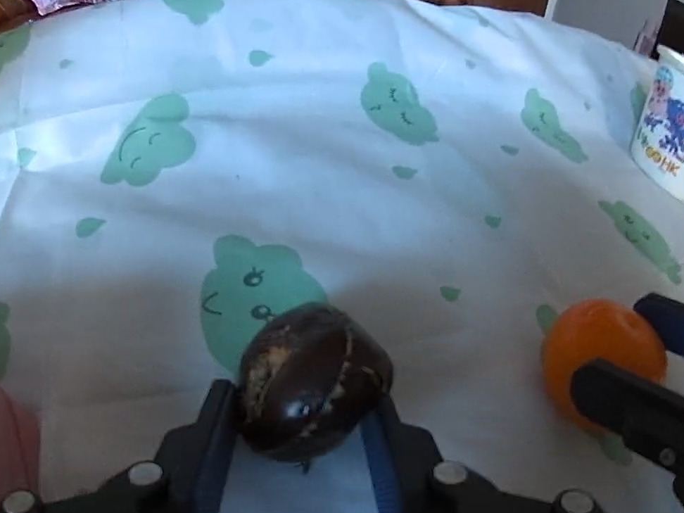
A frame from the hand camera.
- Would the dark brown-purple fruit make it through a 0.08 m-wide passage?
= Yes.
